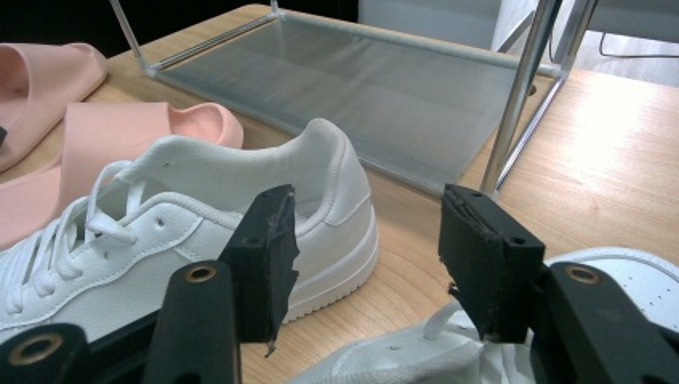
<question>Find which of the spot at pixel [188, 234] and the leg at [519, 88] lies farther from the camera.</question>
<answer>The leg at [519, 88].</answer>
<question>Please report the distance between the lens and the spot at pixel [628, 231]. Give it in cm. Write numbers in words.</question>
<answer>Twenty-five centimetres.</answer>
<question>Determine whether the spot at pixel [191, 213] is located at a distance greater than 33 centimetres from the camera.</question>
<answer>Nope.</answer>
